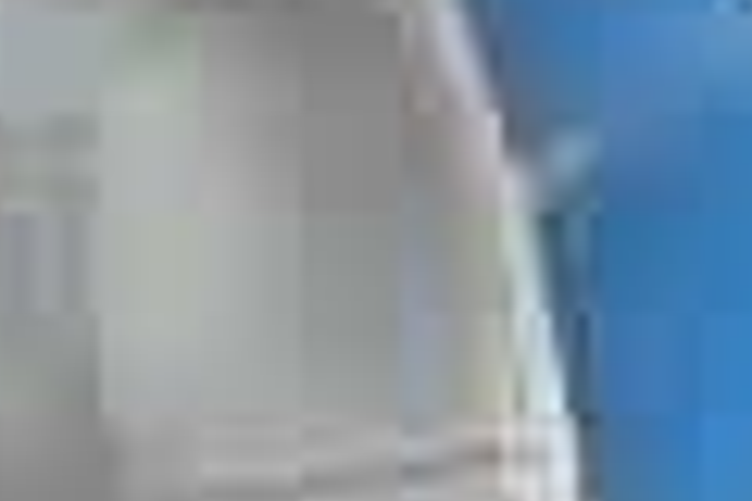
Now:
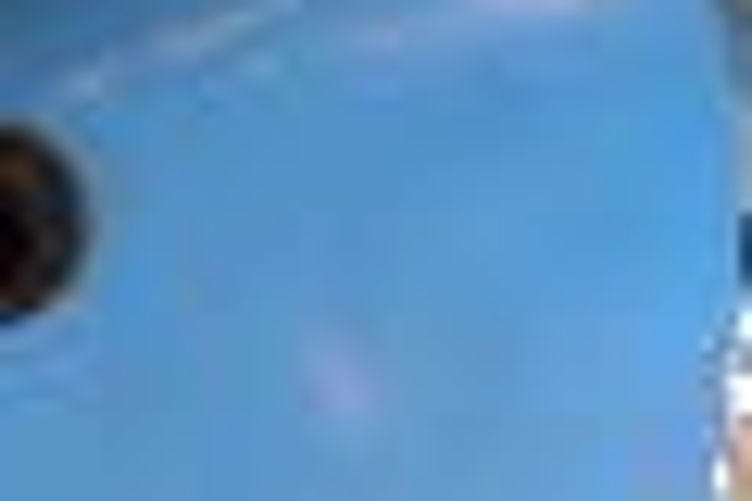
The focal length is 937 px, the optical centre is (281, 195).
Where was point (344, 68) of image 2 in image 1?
out of view
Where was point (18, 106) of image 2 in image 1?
out of view
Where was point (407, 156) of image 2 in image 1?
out of view
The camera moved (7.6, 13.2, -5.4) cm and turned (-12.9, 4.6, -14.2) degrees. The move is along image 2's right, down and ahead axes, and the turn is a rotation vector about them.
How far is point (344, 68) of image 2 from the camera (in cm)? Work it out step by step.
In image 1: out of view, so can't triangulate
Estimated depth ≈ 41.8 cm
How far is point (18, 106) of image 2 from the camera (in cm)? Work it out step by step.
In image 1: out of view, so can't triangulate
Estimated depth ≈ 33.5 cm
